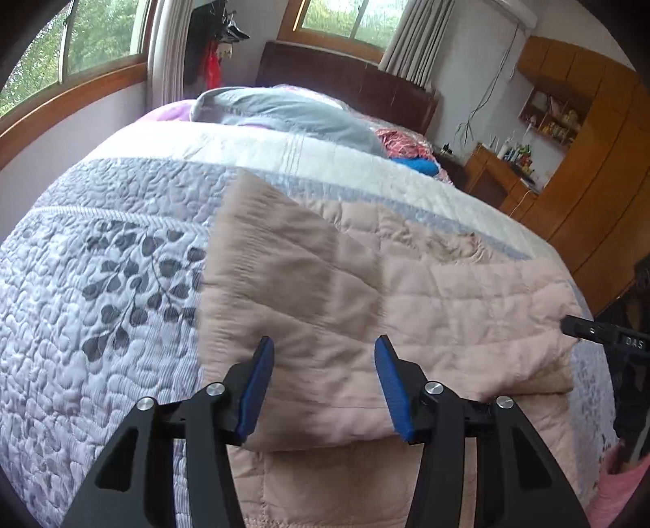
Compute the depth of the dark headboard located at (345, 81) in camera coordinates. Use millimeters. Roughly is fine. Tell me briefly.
Somewhere near 1832 millimetres.

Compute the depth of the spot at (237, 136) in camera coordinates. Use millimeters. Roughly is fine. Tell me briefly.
Somewhere near 429 millimetres.

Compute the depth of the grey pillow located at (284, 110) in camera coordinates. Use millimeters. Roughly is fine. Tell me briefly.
Somewhere near 674 millimetres.

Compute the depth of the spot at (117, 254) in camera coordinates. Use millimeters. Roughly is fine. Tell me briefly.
Somewhere near 196 millimetres.

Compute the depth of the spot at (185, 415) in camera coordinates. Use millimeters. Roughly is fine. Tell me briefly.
Somewhere near 64 millimetres.

